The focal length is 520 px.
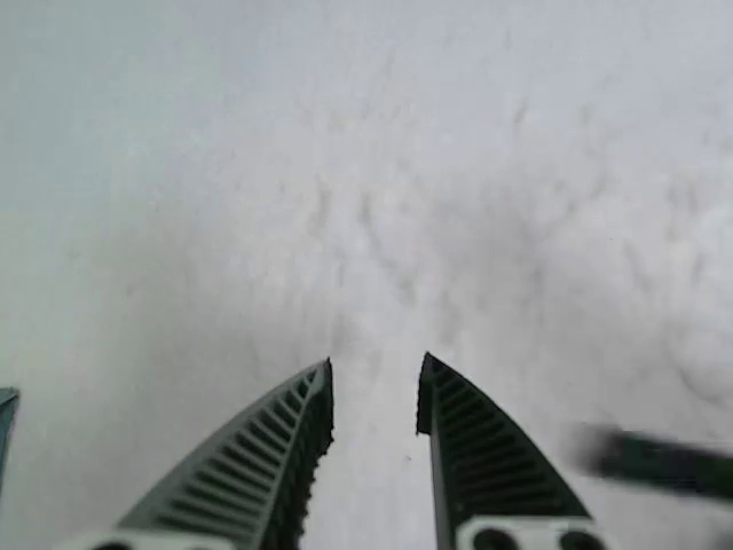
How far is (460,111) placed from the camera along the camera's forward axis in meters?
0.19

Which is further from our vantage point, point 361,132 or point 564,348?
point 361,132

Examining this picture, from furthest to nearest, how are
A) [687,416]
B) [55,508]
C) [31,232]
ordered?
[31,232], [55,508], [687,416]

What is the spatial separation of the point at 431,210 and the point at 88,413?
0.14m

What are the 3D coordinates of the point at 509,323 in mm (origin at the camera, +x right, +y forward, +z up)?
(51, 173, -18)

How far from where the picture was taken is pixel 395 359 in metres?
0.17

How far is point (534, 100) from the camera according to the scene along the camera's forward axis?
0.19 m

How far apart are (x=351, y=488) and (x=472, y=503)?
92 mm

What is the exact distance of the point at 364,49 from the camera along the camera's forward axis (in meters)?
0.21

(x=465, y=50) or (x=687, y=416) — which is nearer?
(x=687, y=416)

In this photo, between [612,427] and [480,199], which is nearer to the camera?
[612,427]

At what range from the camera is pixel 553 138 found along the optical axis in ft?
0.61

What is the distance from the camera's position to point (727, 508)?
0.497 feet

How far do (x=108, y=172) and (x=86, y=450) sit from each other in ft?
0.35

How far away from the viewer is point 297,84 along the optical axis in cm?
20.9

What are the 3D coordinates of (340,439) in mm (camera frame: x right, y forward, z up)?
(-5, 172, -56)

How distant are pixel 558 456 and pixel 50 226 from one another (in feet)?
0.68

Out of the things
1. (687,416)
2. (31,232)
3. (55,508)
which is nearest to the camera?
(687,416)

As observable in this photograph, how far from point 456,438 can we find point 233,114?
0.16 metres

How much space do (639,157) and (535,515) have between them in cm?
14.3

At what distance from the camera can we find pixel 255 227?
0.20m

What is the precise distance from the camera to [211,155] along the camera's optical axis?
207 millimetres

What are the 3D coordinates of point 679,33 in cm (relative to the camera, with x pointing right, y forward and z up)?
(11.7, 18.7, 8.4)
